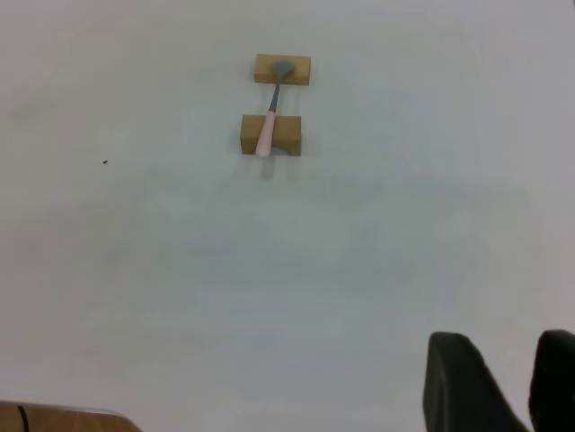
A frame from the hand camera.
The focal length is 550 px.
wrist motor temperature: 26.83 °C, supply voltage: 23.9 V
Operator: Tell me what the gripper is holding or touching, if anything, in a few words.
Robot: Nothing.
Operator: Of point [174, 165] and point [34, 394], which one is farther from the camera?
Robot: point [174, 165]
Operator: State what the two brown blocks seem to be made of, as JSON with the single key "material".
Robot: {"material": "wood"}
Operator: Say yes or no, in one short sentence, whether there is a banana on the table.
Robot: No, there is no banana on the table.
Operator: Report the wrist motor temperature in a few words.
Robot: 26.83 °C
